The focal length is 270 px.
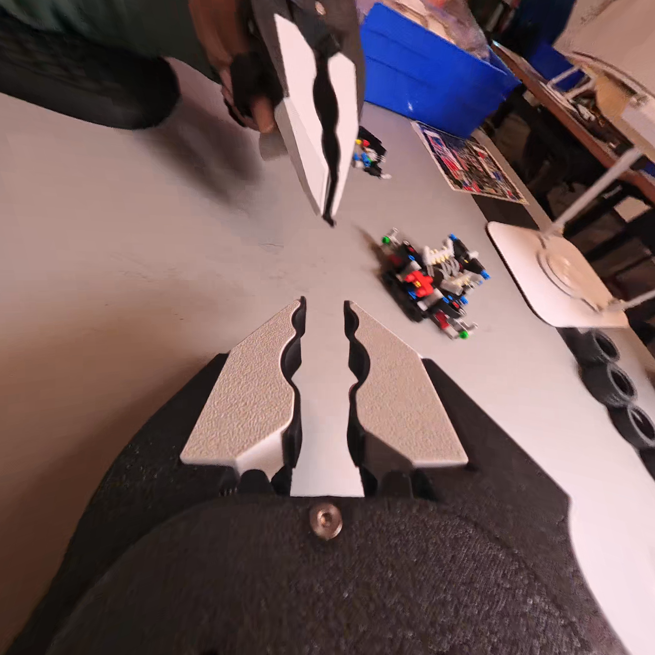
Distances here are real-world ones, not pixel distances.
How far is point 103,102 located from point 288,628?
327mm

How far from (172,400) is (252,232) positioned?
0.182 meters

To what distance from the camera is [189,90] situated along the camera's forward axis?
11.25 inches

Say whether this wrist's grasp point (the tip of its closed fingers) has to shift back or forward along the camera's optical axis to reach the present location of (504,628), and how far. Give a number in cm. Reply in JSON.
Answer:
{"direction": "back", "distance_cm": 11.4}

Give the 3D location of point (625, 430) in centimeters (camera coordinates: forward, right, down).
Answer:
(27.6, 29.9, 10.3)

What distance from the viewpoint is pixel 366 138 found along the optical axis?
370mm

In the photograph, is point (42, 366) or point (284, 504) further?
point (42, 366)

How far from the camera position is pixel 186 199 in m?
0.219

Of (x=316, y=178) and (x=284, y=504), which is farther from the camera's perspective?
(x=316, y=178)

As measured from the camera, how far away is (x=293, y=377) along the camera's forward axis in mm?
182

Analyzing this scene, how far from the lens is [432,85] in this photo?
42.8 centimetres

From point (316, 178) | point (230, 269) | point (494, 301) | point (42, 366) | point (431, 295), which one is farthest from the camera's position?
point (494, 301)

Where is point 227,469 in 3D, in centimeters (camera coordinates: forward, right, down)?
(6.2, -2.2, 3.2)

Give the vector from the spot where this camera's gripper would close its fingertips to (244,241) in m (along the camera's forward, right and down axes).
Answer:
(0.067, -0.067, -0.055)

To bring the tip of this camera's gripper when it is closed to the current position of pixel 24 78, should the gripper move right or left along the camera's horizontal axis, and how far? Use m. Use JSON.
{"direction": "left", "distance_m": 0.218}

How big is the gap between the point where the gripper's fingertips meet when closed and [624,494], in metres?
0.322

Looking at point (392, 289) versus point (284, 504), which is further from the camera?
point (392, 289)

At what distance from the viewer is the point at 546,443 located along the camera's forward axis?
0.237 m

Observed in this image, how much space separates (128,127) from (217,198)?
0.093m

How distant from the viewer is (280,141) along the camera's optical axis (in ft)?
0.610

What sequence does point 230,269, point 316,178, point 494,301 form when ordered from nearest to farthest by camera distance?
point 316,178 < point 230,269 < point 494,301

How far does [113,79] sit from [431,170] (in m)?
0.381

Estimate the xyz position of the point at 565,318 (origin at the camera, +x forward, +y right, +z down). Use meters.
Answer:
(0.343, 0.297, -0.011)

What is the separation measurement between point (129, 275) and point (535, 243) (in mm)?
511

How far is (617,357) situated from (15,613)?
0.489m

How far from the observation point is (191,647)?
3.7 centimetres

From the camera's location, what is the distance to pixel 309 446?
0.543 feet
